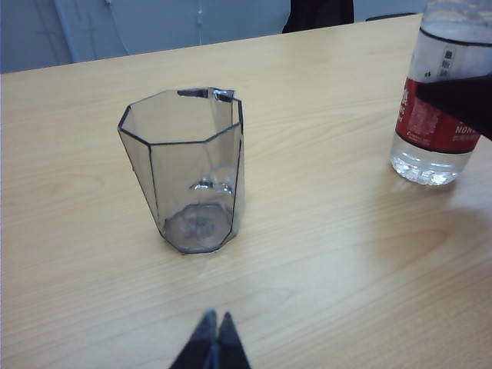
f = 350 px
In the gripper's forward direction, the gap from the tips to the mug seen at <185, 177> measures 5 inches.
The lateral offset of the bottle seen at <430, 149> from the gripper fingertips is 6 inches to the right.
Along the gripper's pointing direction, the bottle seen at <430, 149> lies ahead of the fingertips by 8 inches.
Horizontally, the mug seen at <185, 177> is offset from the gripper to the left.
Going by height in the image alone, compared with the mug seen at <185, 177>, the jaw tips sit lower.
